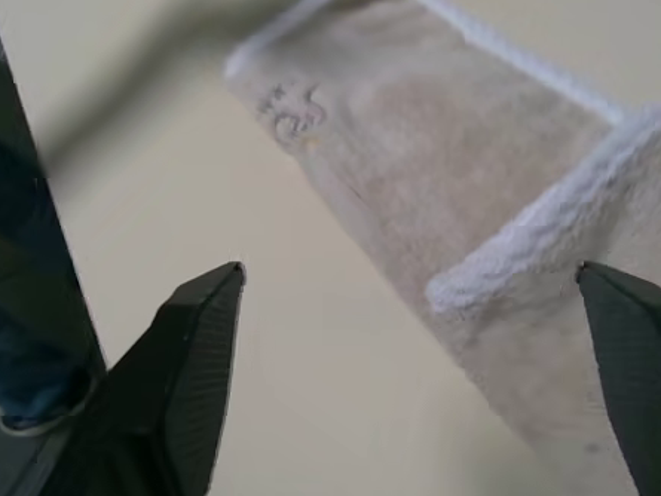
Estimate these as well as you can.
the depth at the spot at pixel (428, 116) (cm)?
~30.4 centimeters

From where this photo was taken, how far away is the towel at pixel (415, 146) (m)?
~0.300 meters

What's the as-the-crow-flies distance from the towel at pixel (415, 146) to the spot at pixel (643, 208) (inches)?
~4.5 inches

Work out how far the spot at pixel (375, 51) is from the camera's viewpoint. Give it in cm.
~34.3 centimeters

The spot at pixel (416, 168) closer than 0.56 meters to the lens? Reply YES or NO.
YES

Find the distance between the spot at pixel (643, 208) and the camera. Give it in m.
~0.238 meters

